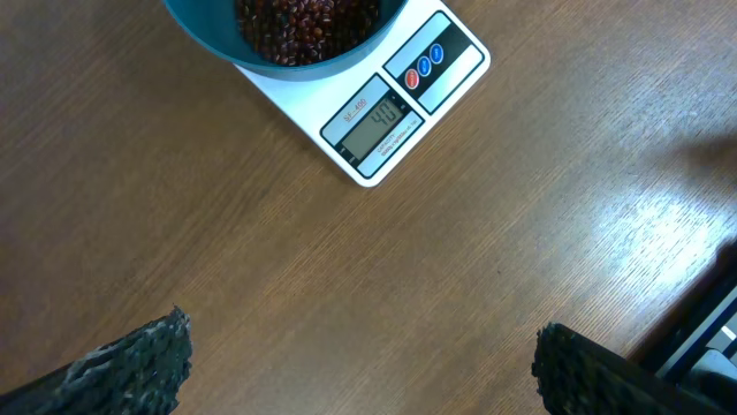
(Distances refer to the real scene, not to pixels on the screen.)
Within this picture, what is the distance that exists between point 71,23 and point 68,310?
0.250 meters

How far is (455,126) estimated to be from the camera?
32.0cm

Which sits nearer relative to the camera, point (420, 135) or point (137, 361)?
point (137, 361)

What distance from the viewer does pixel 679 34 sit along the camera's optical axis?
0.322 meters

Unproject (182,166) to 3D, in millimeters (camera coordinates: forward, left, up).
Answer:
(320, 160, 36)

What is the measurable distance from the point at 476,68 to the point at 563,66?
0.083 metres

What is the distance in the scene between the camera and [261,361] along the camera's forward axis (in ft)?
1.019

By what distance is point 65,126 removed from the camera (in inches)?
12.69

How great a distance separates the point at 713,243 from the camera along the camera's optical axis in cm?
31.4

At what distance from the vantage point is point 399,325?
1.023ft

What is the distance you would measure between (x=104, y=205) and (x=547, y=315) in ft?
1.274

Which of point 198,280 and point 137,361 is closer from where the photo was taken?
point 137,361

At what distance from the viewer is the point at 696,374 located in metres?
0.287

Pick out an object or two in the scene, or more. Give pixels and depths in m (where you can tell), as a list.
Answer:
- bowl (220, 36)
- scale (443, 47): 0.303 m

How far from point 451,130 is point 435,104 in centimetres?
2.9

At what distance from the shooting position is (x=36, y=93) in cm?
32.4

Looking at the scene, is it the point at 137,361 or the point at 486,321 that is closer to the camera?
the point at 137,361

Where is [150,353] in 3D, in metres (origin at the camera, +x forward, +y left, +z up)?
(0.078, 0.046, -0.030)
